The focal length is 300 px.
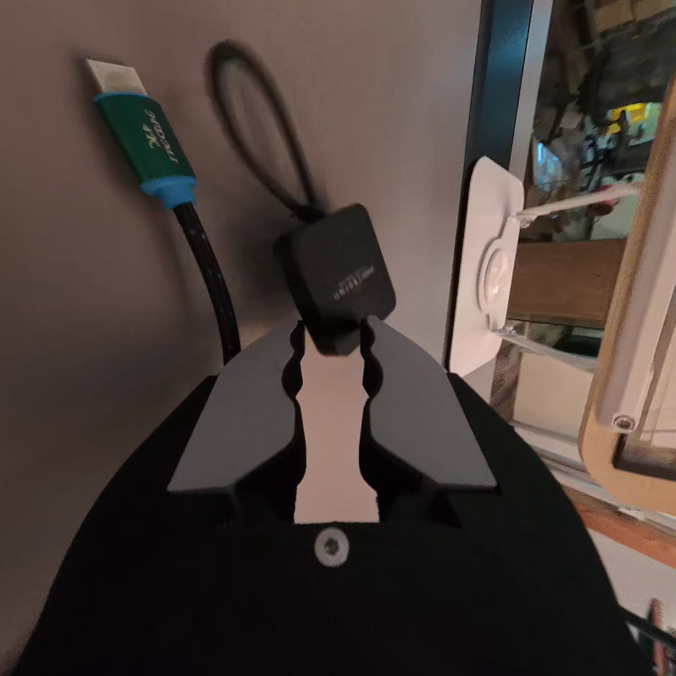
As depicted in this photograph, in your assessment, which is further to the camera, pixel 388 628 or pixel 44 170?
pixel 44 170

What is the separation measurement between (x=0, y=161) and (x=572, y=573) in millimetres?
161

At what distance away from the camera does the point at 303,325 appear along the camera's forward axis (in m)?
0.135

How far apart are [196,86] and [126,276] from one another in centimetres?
7.5

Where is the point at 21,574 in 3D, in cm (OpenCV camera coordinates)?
(-10.8, 8.0, 10.0)

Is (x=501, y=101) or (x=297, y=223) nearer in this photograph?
(x=297, y=223)

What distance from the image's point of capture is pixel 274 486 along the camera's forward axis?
70 mm

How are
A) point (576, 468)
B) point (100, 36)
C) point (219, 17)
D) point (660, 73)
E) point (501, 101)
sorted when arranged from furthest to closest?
point (576, 468)
point (660, 73)
point (501, 101)
point (219, 17)
point (100, 36)

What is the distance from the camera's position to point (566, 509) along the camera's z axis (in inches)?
2.32

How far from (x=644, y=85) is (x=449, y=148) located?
329.8 centimetres

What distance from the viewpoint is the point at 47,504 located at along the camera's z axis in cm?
10.1

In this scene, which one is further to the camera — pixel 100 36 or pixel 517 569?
pixel 100 36

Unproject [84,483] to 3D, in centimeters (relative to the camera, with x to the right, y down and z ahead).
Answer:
(-9.3, 5.3, 10.8)

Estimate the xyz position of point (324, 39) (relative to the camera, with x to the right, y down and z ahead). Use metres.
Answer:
(-0.007, -0.144, 0.144)

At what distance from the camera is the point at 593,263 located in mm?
2036

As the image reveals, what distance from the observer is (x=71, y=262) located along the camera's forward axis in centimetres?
9.5

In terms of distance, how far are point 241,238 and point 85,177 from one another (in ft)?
0.177

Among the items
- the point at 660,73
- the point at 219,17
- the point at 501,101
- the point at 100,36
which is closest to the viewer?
the point at 100,36

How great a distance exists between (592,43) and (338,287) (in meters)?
4.585

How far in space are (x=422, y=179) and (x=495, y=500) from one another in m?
0.226

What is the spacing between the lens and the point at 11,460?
93 mm

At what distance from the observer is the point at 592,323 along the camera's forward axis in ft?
6.919

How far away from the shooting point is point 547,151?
8.177ft
